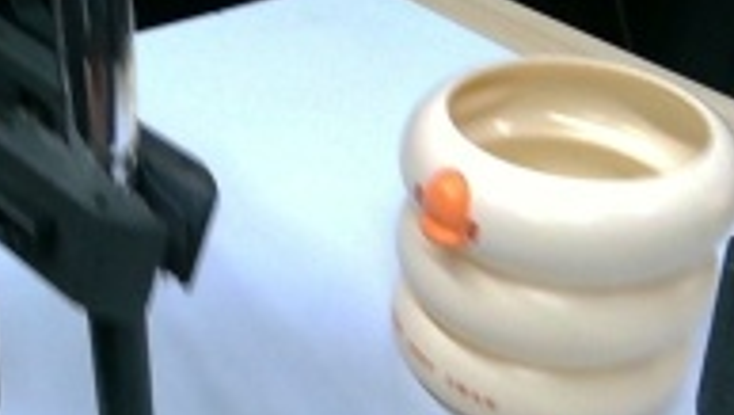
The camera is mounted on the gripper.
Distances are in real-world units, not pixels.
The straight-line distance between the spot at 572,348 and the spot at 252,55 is 33 cm.
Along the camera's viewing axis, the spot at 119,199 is 14 cm out.
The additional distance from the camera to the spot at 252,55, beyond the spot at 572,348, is 27 cm.
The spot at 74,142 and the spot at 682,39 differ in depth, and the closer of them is the spot at 74,142.
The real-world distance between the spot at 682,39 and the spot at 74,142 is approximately 147 cm.
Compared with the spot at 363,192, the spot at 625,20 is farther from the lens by 107 cm.
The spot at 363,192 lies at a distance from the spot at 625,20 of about 119 cm.
